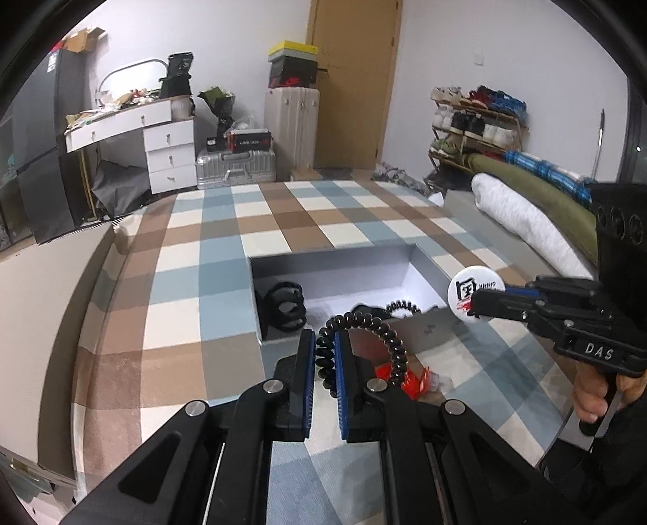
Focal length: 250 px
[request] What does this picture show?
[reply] A gripper holds a black beaded loop above an open grey box on a checked cloth, in a room with a desk, suitcases and a shoe rack.
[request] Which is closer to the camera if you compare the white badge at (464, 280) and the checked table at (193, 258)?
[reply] the white badge
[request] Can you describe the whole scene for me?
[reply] In the foreground, black gripper jaws with blue edges hold a beaded loop over an open box on a brown, blue and white checked cloth, while a hand holds another black device at the right. Behind it are a white desk with drawers, silver suitcases and a closed wooden door. A rack of shoes stands against the white wall, with rolled-up fabrics in front of it.
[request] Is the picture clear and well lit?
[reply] Yes, the room is bright and most things look reasonably sharp, though the wide lens bends the view and darkens the corners.
